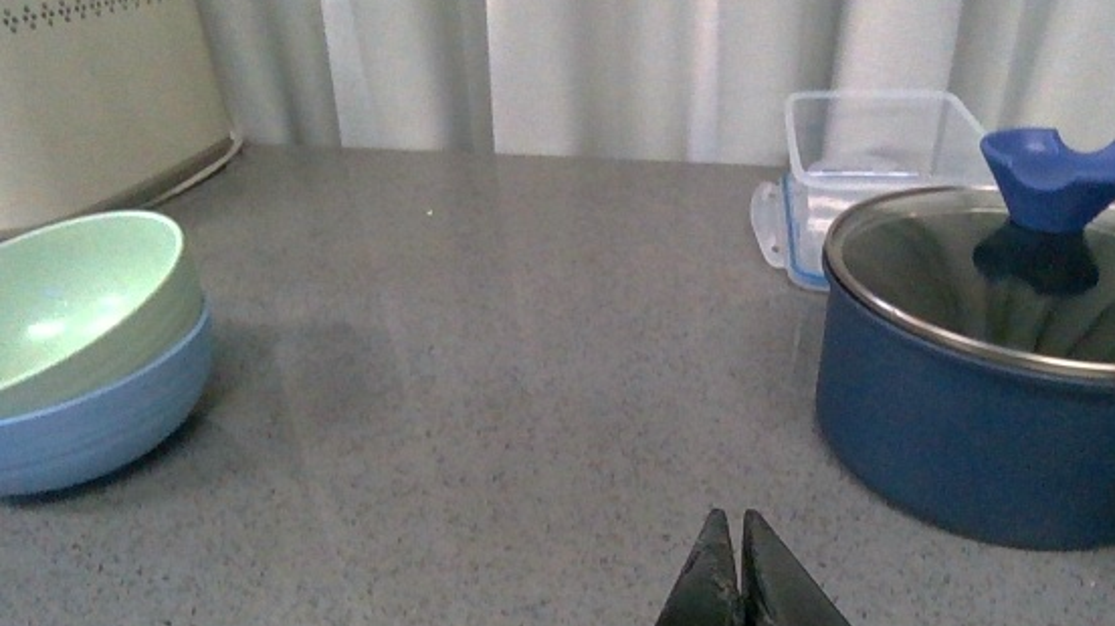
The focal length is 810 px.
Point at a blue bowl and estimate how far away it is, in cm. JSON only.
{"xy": [55, 447], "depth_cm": 31.0}
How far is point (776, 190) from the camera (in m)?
0.65
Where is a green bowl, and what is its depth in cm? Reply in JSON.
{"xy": [102, 291], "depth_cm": 40.0}
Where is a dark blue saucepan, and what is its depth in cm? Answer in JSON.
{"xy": [962, 402], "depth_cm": 29.2}
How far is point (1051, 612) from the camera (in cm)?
29.1
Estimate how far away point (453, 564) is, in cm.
31.1
